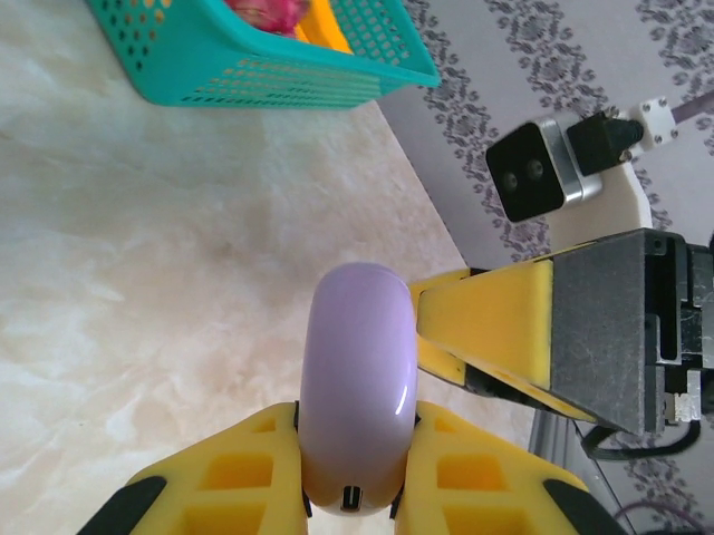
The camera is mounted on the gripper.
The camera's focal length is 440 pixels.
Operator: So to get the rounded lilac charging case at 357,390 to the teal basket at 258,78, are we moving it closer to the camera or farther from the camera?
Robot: farther
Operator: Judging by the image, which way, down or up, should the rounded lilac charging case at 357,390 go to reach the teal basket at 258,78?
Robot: up
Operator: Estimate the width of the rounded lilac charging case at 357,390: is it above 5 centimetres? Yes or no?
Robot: No
